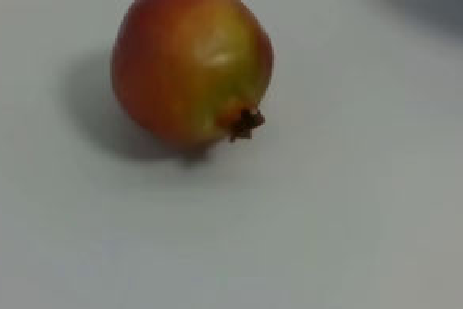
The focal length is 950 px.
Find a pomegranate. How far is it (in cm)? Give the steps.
Location: (191, 52)
Edge pixels: (112, 64), (271, 64)
Size in pixels = 271 − 112 = 159 px
Real size ≈ 6.3 cm
Distance = focal length × real size / size in pixels = 950 × 6.3 / 159 = 37.6 cm
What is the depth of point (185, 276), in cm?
37.7
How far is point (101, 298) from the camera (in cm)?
37.0
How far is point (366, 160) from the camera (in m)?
0.416
